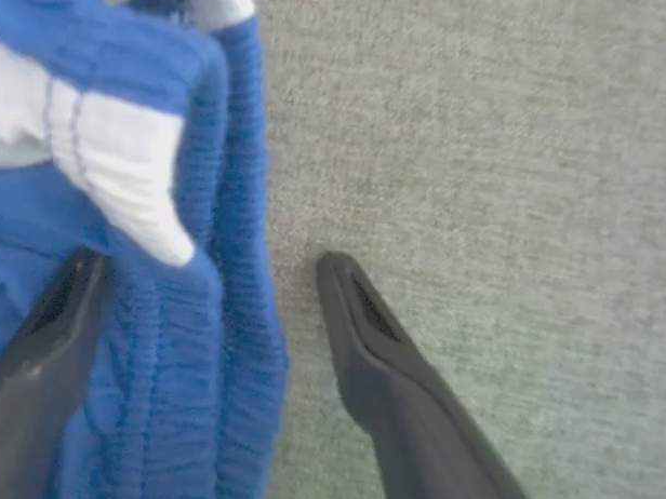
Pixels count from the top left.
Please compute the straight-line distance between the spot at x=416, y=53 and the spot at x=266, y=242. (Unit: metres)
0.045

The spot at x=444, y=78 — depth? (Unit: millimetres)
105

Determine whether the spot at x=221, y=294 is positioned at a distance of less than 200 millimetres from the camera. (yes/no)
yes

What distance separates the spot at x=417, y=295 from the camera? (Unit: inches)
4.1

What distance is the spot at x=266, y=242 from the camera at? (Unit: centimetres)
10.0

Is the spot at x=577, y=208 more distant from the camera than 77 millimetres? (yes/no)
yes

